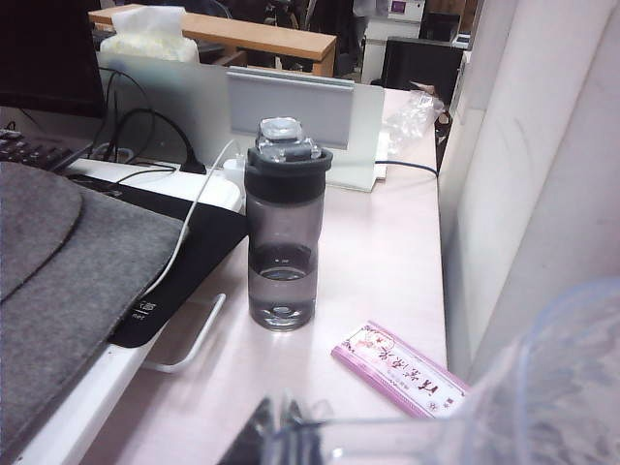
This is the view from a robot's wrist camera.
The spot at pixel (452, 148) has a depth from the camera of 27.6 inches.
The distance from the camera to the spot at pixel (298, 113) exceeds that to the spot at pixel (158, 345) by 9.2 inches.
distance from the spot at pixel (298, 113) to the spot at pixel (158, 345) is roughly 15.2 inches
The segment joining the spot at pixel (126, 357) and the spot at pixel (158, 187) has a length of 10.6 inches.
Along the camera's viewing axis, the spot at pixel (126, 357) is 13.2 inches out.
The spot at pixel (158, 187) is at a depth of 21.7 inches.
